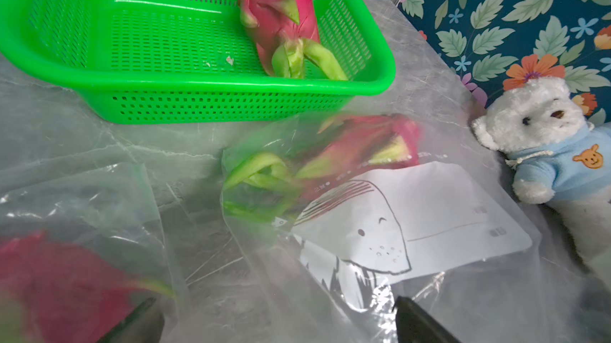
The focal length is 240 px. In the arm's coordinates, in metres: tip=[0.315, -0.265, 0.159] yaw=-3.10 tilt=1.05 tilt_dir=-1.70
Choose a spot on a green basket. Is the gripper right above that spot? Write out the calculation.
Green basket: pixel (62, 51)
Where the gripper would land: (237, 323)
Gap right in the picture: about -0.192 m
Gap up in the picture: about 0.204 m
Picture right, in the arm's axes = (cos(yaw), sin(yaw)) = (cos(-3.10), sin(-3.10)) = (-0.999, -0.042)
Picture up, in the arm's axes = (-sin(yaw), cos(yaw)) = (0.042, -0.999)
Move = gap right * picture right + gap up * picture up = -0.192 * (-0.999, -0.042) + 0.204 * (0.042, -0.999) = (0.200, -0.196) m
New position = tip + move = (0.315, -0.265) + (0.200, -0.196) = (0.515, -0.461) m
Length of the move = sqrt(0.200^2 + (-0.196)^2) = 0.280 m
Lined up (within 0.02 m)? 0.280 >= 0.02, so no
